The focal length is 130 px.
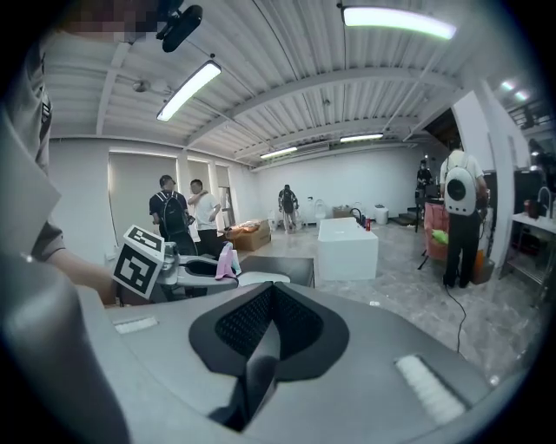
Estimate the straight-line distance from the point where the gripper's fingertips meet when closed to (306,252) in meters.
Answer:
2.66

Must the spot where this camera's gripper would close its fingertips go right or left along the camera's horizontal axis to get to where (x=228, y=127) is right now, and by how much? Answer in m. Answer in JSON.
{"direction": "left", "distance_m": 1.038}

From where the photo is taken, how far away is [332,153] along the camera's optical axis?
386.1 centimetres

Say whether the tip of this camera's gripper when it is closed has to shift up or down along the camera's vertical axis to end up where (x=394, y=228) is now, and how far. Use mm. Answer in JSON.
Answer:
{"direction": "down", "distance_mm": 210}

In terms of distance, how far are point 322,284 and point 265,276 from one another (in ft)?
4.13

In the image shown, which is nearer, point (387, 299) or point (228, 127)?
point (387, 299)

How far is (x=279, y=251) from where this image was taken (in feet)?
9.30

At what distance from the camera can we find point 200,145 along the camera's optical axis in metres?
2.81

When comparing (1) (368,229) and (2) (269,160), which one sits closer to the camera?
(1) (368,229)

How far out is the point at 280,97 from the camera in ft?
5.06

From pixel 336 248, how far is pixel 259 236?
205.5 cm

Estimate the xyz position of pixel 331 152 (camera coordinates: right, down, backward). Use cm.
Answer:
(178.2, -219.1, -384.1)

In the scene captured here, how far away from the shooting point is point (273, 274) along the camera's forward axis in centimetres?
66.9

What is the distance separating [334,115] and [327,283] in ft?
10.94

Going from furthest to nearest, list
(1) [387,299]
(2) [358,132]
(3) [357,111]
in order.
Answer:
1. (2) [358,132]
2. (3) [357,111]
3. (1) [387,299]

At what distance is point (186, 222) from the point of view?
1.49 metres

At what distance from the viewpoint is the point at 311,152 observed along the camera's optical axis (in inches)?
156.79

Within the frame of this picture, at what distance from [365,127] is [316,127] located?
47.94 inches

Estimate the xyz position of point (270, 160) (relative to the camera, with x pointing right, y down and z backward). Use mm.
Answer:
(-235, -2201, -4706)

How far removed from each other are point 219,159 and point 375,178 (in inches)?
202.42

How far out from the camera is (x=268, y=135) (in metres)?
3.17

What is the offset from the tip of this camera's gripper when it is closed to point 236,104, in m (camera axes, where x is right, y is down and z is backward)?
(-0.678, -2.018, -1.664)

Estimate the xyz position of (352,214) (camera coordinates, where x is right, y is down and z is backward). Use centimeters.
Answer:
(231.6, -13.7, -371.1)

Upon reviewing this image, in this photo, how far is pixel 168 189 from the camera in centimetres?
141.3

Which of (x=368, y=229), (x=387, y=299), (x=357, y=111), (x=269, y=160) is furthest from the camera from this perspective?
(x=269, y=160)

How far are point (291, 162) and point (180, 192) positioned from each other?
3715mm

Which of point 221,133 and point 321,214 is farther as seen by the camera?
point 321,214
